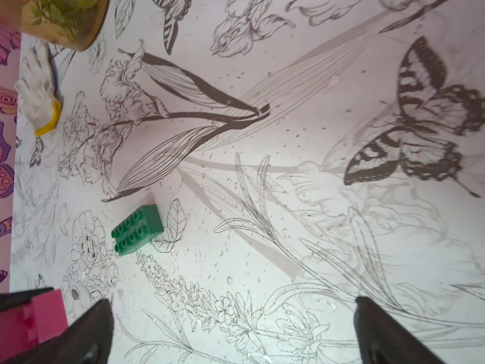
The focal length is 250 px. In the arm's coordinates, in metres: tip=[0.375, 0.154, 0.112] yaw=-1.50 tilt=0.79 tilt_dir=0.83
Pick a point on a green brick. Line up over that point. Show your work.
Green brick: pixel (134, 232)
Going straight down, the gripper lands at: (315, 257)
Gap right in the picture ≈ -0.190 m
Gap up in the picture ≈ 0.002 m
Picture right, in the arm's axes = (cos(yaw), sin(yaw)) = (cos(-1.50), sin(-1.50)) = (0.071, -0.997)
Picture up, in the arm's axes = (-sin(yaw), cos(yaw)) = (0.997, 0.071)
Move = gap right × picture right + gap up × picture up = -0.190 × (0.071, -0.997) + 0.002 × (0.997, 0.071) = (-0.011, 0.190) m
Target = tip + move = (0.375, 0.154) + (-0.011, 0.190) = (0.364, 0.344) m
Distance to move = √((-0.011)² + 0.190²) = 0.190 m
Already lined up (within 0.02 m)? 0.190 ≥ 0.02, so no
